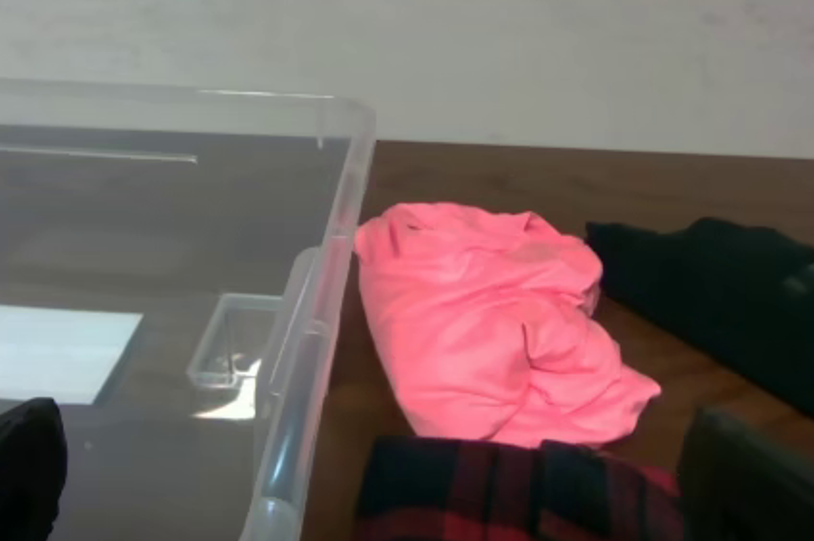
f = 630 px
fingertip distance (the cloth at pixel column 505, row 371)	0.208m
gripper line-up move for the plaid garment at pixel column 477, row 507	0.036m right, then 0.105m down
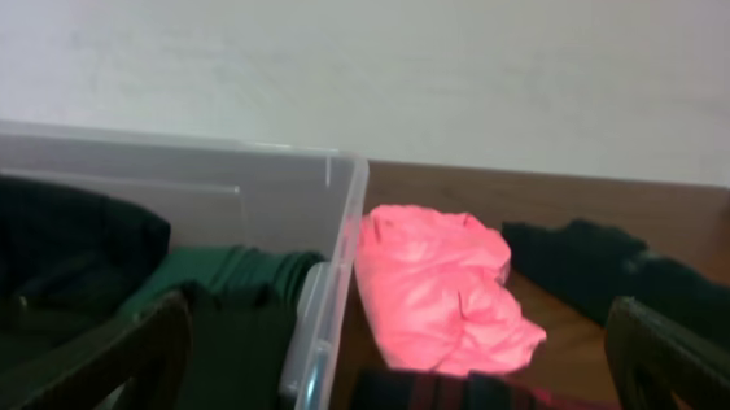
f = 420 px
fingertip distance (the cloth at pixel column 586, row 261)	0.352m
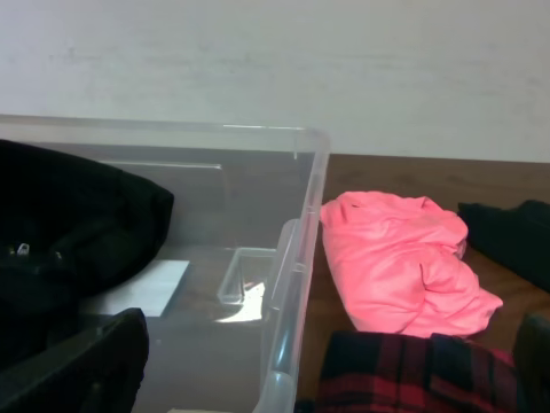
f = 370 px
fingertip distance (the cloth at pixel column 410, row 293)	0.208m
